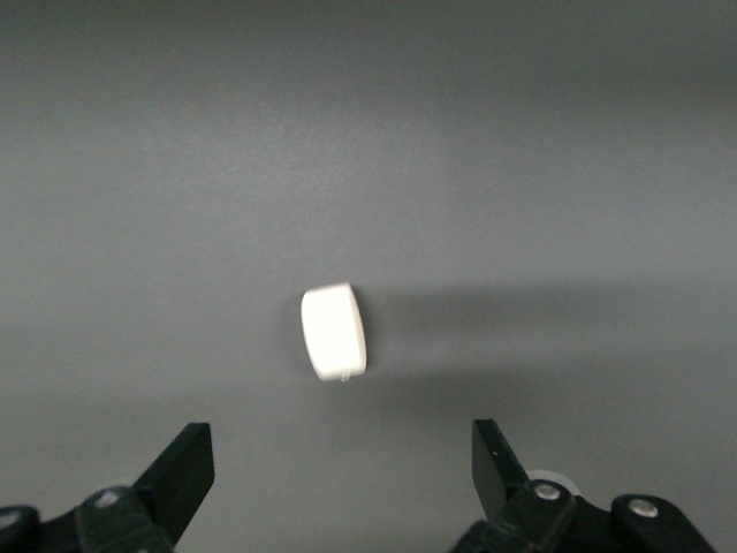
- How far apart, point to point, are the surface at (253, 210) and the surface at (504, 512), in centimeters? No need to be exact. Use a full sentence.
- Going straight from the surface at (253, 210) to the surface at (504, 512) covers 27 centimeters.
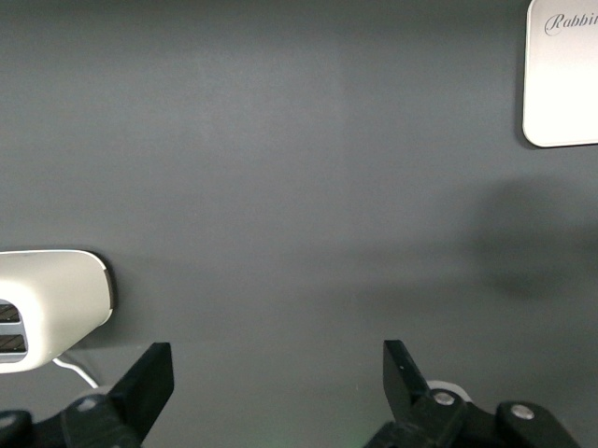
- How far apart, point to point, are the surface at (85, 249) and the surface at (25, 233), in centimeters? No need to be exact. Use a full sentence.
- Going straight from the surface at (85, 249) to the surface at (25, 233) covers 10 centimeters.
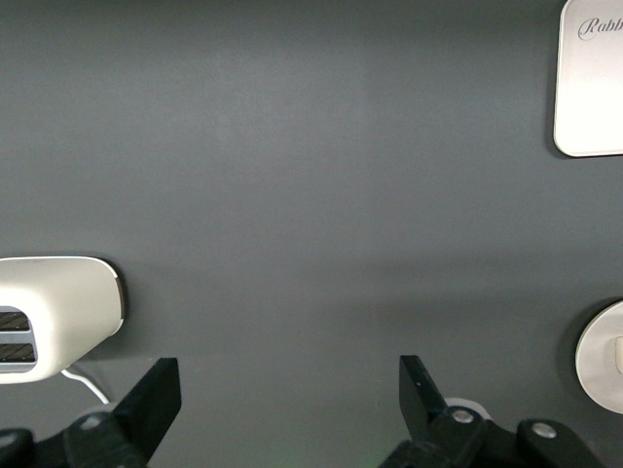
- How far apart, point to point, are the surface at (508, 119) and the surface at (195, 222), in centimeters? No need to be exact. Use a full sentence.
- Going straight from the surface at (508, 119) to the surface at (195, 222) covers 49 centimeters.
